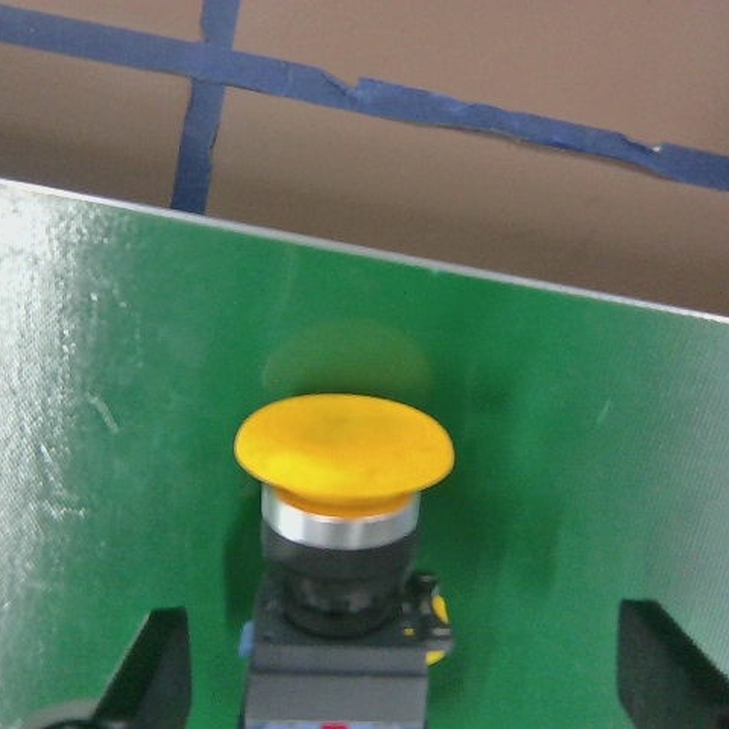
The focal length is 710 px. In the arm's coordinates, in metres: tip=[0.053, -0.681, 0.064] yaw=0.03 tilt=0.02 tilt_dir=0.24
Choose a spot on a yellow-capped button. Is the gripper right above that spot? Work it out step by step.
Yellow-capped button: at (351, 456)
Spot straight below the gripper: (398, 618)
Error right in the image ≈ -0.010 m
Error up in the image ≈ 0.045 m
Image right, in the arm's axes = (cos(yaw), sin(yaw)) = (cos(0.03), sin(0.03)) = (1.000, 0.030)
Image up, in the arm's axes = (-sin(yaw), cos(yaw)) = (-0.030, 1.000)
Move = error right · image right + error up · image up = -0.010 · (1.000, 0.030) + 0.045 · (-0.030, 1.000) = (-0.011, 0.045) m
New position = tip + move = (0.053, -0.681) + (-0.011, 0.045) = (0.042, -0.636) m
Distance to move = √((-0.011)² + 0.045²) = 0.046 m
Lined up (within 0.02 m)? 0.046 ≥ 0.02, so no
